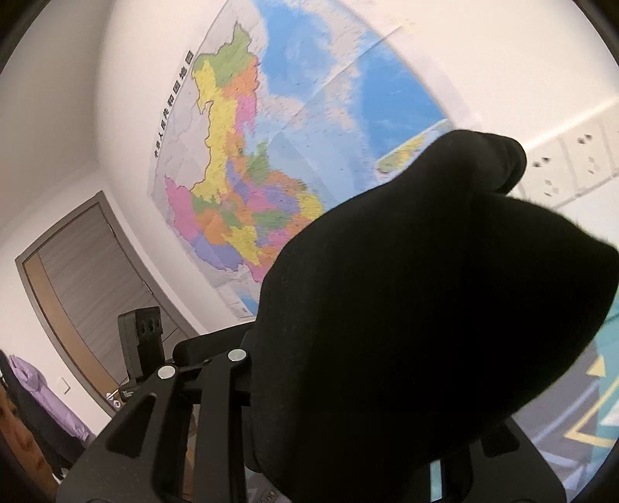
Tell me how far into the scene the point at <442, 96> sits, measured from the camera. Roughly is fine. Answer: ~20 centimeters
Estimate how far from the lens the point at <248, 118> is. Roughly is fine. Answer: ~37 centimeters
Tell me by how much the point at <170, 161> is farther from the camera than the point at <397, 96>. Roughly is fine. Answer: ~35 centimeters
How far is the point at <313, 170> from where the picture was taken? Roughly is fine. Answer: ~37 centimeters
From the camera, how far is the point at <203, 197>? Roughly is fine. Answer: ~59 centimeters
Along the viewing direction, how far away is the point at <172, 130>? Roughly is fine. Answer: ~51 centimeters
